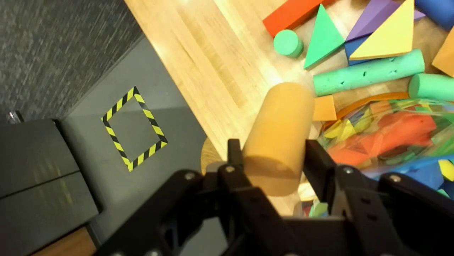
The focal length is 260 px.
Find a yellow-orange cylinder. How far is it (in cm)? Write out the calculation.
Location: (283, 120)
Endpoints: (249, 133), (305, 145)
Size in the image = √((305 - 249)² + (145 - 133)²) = 57 px
Physical size ≈ 3.4 cm
Distance = focal length · physical size / size in the image = 260 · 3.4 / 57 = 15.5 cm
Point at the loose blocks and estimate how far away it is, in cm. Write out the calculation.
Location: (390, 41)
Endpoints: (378, 27), (407, 52)
Size in the image = √((407 - 378)² + (52 - 27)²) = 38 px
Physical size ≈ 5.2 cm
Distance = focal length · physical size / size in the image = 260 · 5.2 / 38 = 35.6 cm
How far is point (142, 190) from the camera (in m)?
2.128
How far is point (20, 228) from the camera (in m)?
1.803
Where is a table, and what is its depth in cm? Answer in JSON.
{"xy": [213, 67], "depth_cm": 55.1}
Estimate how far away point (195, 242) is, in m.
1.941
